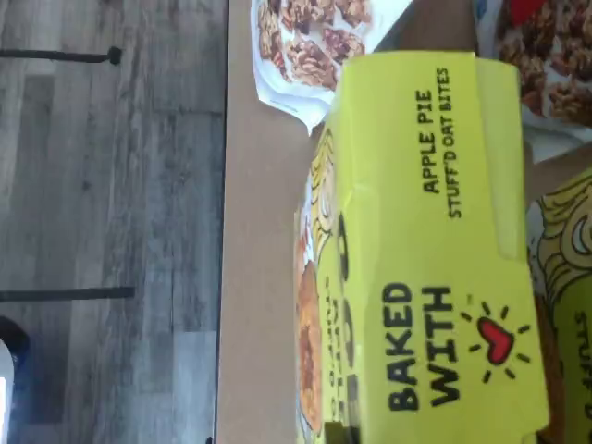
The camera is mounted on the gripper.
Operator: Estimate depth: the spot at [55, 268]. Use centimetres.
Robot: 96.8 cm, roughly.
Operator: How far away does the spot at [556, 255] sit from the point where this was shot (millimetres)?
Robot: Roughly 215 mm.
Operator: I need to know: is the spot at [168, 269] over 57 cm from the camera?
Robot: yes
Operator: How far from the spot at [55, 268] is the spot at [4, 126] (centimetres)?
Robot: My estimate is 29.0 cm.
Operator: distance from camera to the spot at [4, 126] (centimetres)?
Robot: The spot at [4, 126] sits about 102.7 cm away.
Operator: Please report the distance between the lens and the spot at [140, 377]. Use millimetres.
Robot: Roughly 935 mm.
